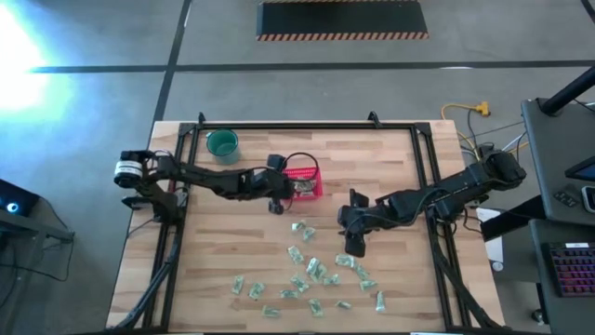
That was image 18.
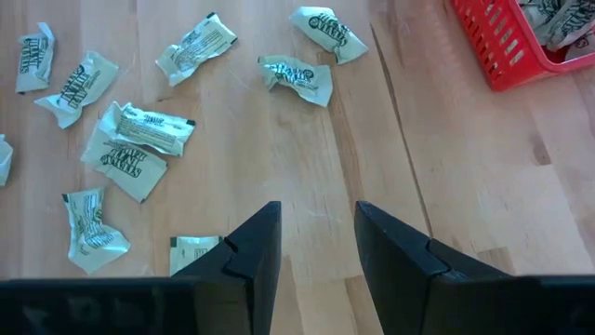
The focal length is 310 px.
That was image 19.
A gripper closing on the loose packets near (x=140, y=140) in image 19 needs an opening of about 2.5cm.
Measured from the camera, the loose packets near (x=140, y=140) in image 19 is 20.2cm away.
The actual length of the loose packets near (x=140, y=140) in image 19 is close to 5.5cm.
